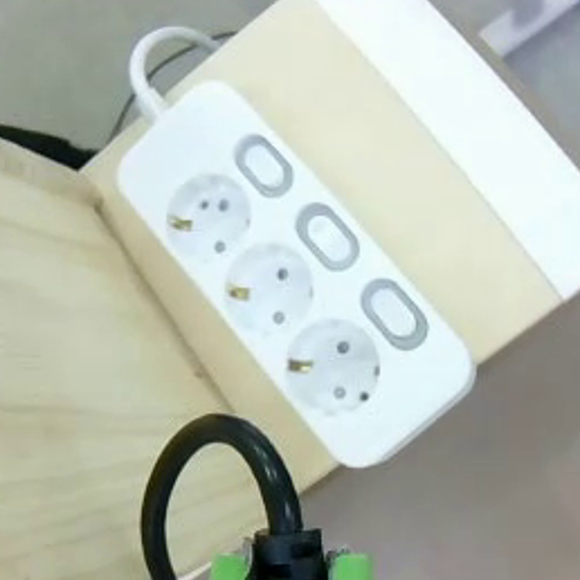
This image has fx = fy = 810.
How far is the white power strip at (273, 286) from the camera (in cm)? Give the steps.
Actual span ≈ 6.9 cm
Edge pixels: (228, 323), (356, 220)
Span in the image = √((356 - 228)² + (323 - 220)²) = 164 px
Depth = focal length × actual span / span in the image = 810 × 6.9 / 164 = 34.1 cm
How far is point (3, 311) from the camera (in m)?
0.254
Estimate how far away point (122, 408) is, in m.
0.285
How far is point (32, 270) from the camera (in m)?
0.291
